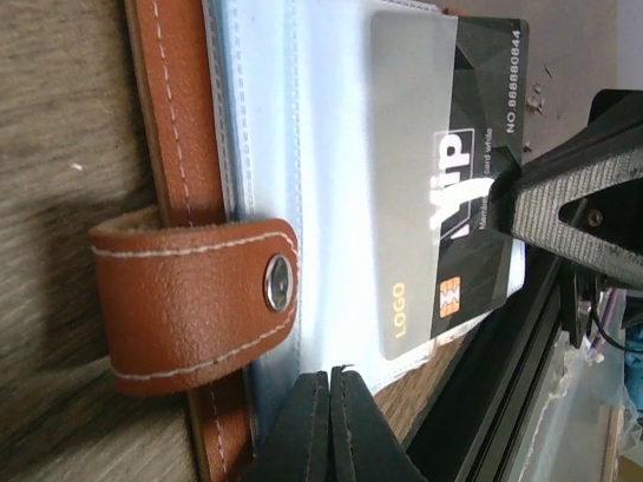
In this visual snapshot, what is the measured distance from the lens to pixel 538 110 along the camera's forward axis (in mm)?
258

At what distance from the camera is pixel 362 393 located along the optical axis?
80 millimetres

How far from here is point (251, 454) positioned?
0.291 feet

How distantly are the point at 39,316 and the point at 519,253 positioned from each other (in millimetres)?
136

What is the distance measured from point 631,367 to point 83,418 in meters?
0.88

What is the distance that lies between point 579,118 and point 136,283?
0.39 meters

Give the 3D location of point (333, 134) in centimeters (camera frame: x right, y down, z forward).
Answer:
(0.2, -2.1, 9.1)

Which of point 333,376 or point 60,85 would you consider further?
point 333,376

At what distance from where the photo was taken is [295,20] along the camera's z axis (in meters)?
0.08

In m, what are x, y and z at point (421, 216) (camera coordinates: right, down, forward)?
(0.026, -0.006, 0.118)

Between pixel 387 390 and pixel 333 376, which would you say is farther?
pixel 387 390

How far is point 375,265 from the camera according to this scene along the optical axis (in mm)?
108

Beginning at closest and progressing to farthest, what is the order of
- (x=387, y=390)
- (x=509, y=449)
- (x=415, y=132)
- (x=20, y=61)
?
(x=20, y=61)
(x=415, y=132)
(x=387, y=390)
(x=509, y=449)

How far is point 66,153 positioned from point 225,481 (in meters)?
0.06

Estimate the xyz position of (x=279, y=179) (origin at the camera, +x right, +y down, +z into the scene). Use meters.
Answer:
(-0.007, -0.011, 0.081)

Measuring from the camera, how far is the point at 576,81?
34.3 cm

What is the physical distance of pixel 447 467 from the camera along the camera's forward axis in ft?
0.59

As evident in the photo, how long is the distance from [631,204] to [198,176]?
0.495 feet

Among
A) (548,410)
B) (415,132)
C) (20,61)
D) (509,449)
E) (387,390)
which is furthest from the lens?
(548,410)

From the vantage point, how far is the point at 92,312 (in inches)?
2.62

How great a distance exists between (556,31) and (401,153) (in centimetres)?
24.3

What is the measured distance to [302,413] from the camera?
2.92 inches
